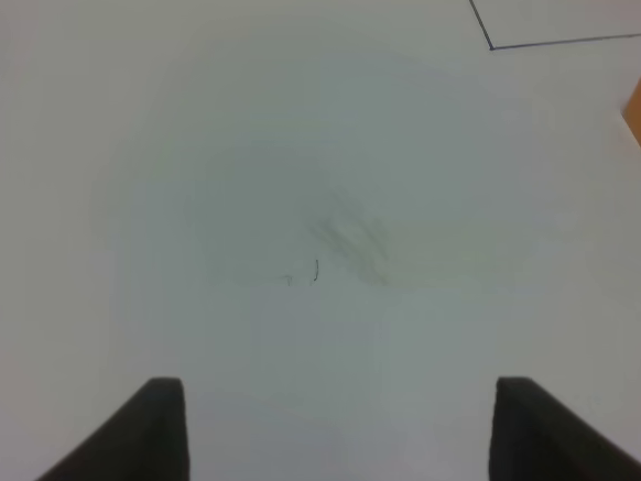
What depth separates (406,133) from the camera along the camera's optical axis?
44.0 centimetres

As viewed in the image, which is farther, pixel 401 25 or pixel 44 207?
pixel 401 25

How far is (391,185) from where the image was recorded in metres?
0.42

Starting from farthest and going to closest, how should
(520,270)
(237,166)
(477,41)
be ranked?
(477,41), (237,166), (520,270)

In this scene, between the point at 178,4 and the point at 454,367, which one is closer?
the point at 454,367

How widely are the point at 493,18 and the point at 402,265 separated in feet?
0.76

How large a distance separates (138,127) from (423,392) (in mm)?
254

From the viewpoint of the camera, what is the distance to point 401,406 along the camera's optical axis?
0.34 metres

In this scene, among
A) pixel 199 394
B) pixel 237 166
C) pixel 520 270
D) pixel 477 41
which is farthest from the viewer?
pixel 477 41

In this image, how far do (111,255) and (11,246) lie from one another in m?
0.06

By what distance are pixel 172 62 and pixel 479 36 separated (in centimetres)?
22.4

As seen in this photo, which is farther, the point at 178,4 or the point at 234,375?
the point at 178,4

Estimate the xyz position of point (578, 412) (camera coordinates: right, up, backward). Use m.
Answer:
(0.128, -0.085, -0.338)

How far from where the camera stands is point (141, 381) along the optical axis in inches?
13.75

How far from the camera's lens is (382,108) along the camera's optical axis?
0.45 meters

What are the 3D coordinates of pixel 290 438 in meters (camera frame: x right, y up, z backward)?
(-0.015, -0.097, -0.331)

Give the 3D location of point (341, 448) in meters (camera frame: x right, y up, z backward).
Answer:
(0.010, -0.101, -0.328)

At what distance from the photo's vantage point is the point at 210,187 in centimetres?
41.9

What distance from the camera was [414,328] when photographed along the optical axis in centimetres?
36.3

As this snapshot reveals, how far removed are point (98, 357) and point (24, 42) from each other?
0.889ft

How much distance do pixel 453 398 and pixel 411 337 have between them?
0.126 feet

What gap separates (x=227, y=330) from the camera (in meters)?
0.36

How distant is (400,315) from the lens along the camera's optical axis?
1.206ft
